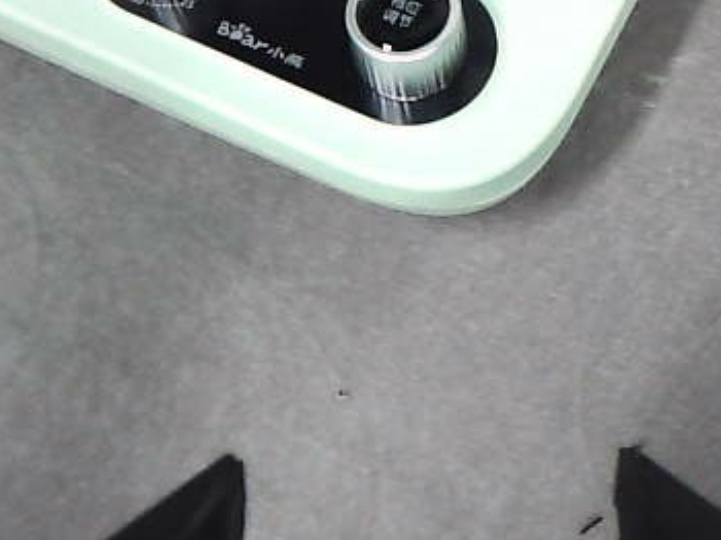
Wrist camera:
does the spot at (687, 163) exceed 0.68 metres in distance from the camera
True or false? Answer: false
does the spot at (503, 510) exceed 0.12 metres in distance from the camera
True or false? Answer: true
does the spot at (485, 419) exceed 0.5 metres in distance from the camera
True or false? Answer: false
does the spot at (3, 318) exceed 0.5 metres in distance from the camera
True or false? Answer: false
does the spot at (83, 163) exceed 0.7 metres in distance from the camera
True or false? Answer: false
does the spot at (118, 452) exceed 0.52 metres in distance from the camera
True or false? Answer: false
